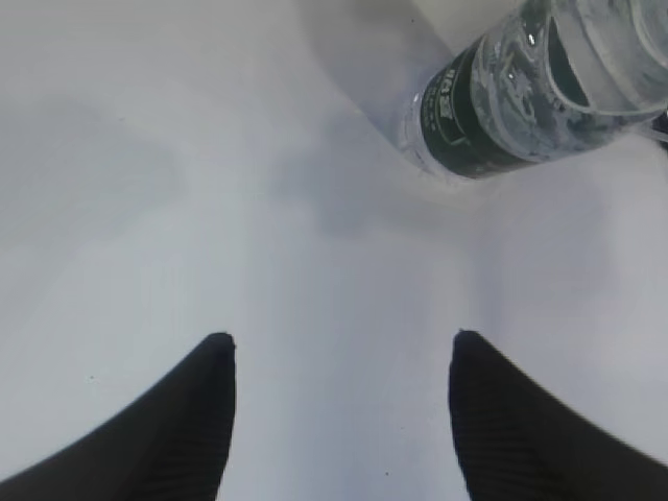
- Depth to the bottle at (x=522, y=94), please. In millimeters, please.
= 176
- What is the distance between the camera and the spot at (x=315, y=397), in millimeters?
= 268
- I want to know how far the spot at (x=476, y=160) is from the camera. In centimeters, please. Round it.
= 23
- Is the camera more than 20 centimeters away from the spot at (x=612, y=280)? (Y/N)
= Y
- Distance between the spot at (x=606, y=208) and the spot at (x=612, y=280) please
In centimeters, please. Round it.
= 4
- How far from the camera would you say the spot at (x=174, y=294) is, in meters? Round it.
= 0.26
